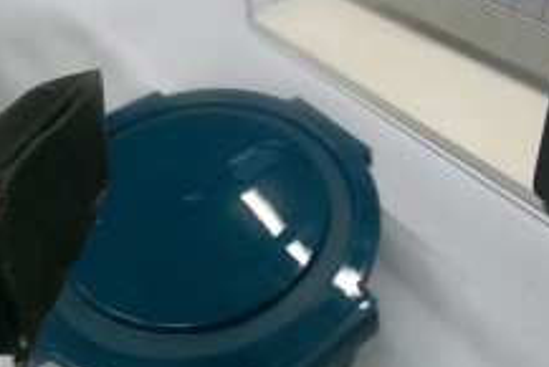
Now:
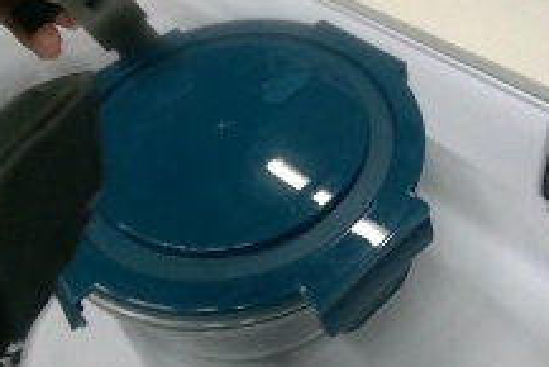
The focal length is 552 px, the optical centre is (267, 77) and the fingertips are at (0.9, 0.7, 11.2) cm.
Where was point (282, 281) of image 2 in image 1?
[231, 365]
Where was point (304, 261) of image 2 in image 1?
[254, 346]
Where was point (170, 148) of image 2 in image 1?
[138, 215]
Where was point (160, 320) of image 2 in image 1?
out of view
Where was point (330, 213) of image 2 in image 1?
[282, 298]
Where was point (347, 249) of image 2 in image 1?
[295, 337]
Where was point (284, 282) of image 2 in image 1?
[233, 366]
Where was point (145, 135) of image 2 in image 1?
[115, 200]
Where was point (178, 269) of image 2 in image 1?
[134, 343]
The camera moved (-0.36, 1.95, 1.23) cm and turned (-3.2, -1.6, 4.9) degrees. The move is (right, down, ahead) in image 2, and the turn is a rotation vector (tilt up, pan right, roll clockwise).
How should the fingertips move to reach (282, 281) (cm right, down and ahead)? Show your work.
Same point in image 1: (231, 365)
Lens distortion: small
Without the rotation = (231, 365) rotated by (3.2, 1.6, -4.9) degrees = (270, 328)
Parallax in y = 328 - 281 = 47 px
Pixels from centre = 328 - 77 = 251 px
Depth = (focal length × move down - pixels from centre × move ahead) / parallax = (552 × 1.95 - 251 × 1.23) / 47 = (1076.4 - 308.73) / 47 = 767.67 / 47 = 16.3 cm
Right of the camera = (x - centre x) × depth / focal length = (282 - 267) × 16.3 / 552 = 0.4 cm
Down from the camera = (y - centre y) × depth / focal length = (281 - 77) × 16.3 / 552 = 6.0 cm
Offset = (right, down, depth) - fingertips = (0.4, 6.0, 16.3) - (0.9, 0.7, 11.2) = (-0.5, 5.3, 5.1) cm
Would closing now pinch that exact spot? no
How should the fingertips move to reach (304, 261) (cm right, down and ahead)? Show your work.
Same point in image 1: (254, 346)
Lens distortion: small
Without the rotation = (254, 346) rotated by (3.2, 1.6, -4.9) degrees = (291, 308)
Parallax in y = 308 - 261 = 47 px
Pixels from centre = 308 - 77 = 231 px
Depth = (focal length × move down - pixels from centre × move ahead) / parallax = (552 × 1.95 - 231 × 1.23) / 47 = (1076.4 - 284.13) / 47 = 792.27 / 47 = 16.9 cm
Right of the camera = (x - centre x) × depth / focal length = (304 - 267) × 16.9 / 552 = 1.1 cm
Down from the camera = (y - centre y) × depth / focal length = (261 - 77) × 16.9 / 552 = 5.6 cm
Offset = (right, down, depth) - fingertips = (1.1, 5.6, 16.9) - (0.9, 0.7, 11.2) = (0.2, 4.9, 5.7) cm
Would closing now pinch that exact spot? no
